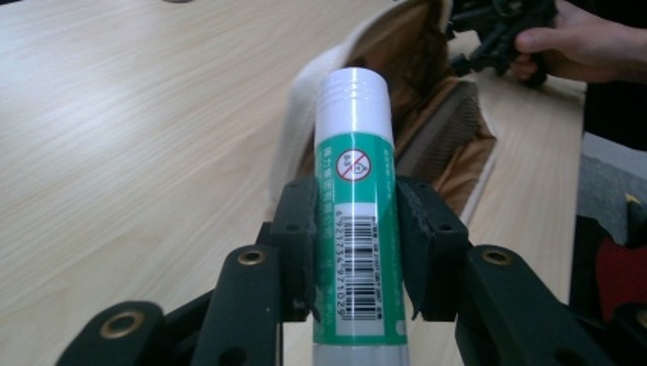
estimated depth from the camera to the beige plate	not in frame
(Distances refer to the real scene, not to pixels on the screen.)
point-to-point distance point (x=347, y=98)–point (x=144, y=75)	281 millimeters
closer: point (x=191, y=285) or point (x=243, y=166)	point (x=191, y=285)
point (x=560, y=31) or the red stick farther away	can't see any red stick
